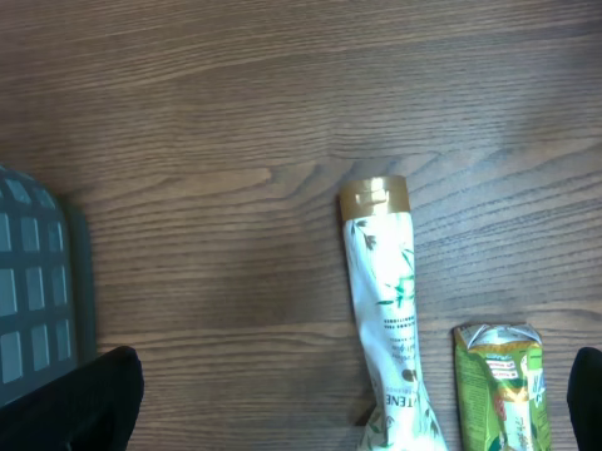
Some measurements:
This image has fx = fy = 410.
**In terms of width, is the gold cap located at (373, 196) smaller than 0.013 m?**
No

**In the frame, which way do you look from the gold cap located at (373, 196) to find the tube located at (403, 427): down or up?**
Down

